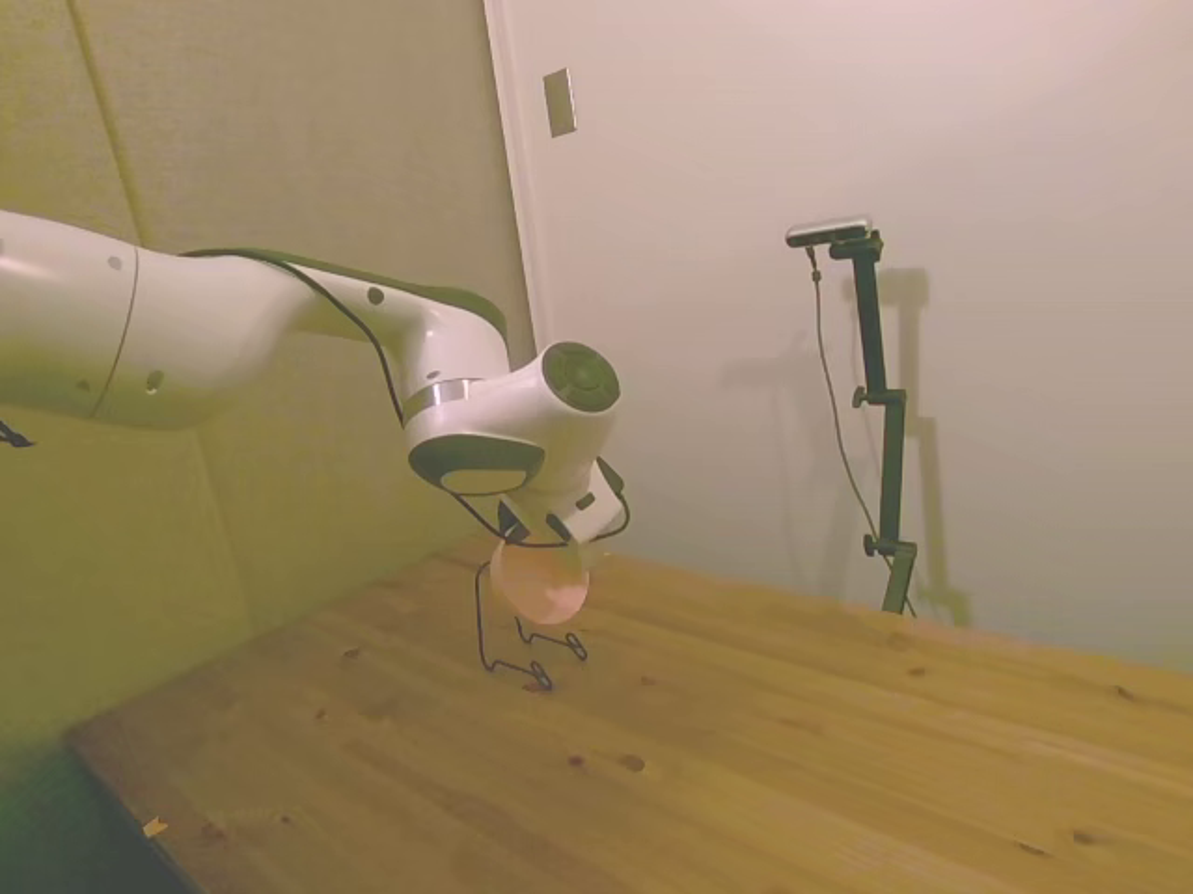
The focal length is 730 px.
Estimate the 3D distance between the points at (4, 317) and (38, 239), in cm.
4.7
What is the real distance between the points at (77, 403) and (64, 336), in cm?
4.4
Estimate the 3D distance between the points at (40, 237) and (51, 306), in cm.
4.0
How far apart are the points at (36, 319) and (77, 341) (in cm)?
2.0
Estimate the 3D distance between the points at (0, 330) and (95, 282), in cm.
5.0
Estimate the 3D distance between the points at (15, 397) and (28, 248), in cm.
8.1
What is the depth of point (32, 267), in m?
0.38
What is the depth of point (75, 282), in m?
0.39
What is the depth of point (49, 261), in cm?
38.3
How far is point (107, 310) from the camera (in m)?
0.40
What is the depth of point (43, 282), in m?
0.38
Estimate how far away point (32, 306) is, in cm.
37.5
